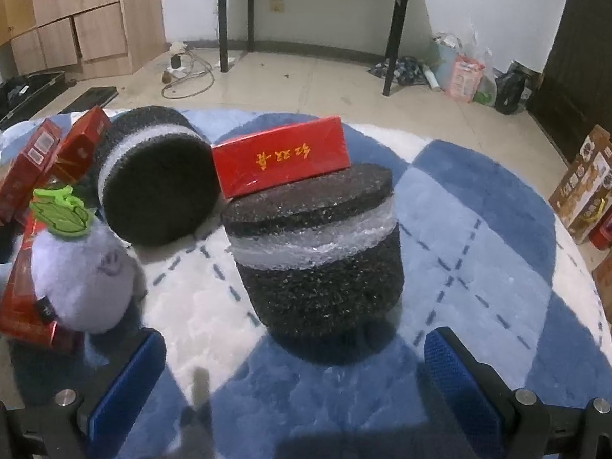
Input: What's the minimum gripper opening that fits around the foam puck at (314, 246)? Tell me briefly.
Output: About 6.7 cm across.
